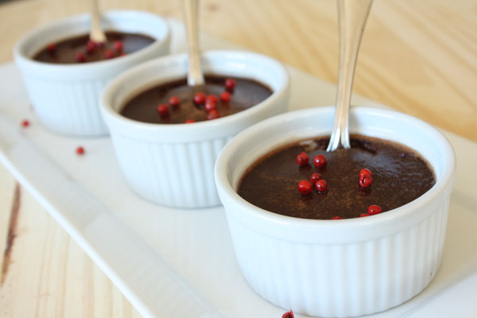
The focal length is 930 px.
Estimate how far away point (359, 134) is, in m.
0.403
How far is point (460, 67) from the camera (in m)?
0.526
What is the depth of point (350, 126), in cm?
40.6
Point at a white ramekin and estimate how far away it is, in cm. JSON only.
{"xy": [344, 243], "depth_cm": 32.9}
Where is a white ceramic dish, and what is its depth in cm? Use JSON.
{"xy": [185, 145], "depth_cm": 42.0}
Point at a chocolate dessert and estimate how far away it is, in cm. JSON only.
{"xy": [336, 178], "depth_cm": 37.3}
